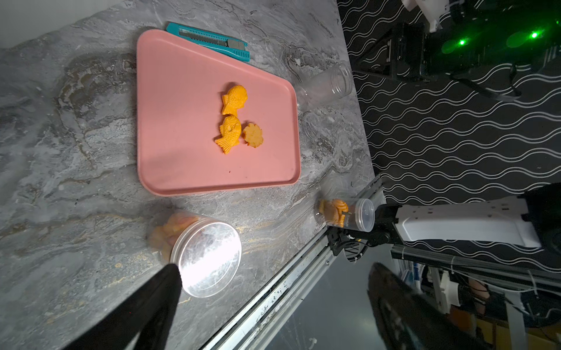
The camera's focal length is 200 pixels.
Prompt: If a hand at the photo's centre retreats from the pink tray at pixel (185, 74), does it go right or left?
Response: right

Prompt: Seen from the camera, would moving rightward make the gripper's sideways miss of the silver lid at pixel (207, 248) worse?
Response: yes

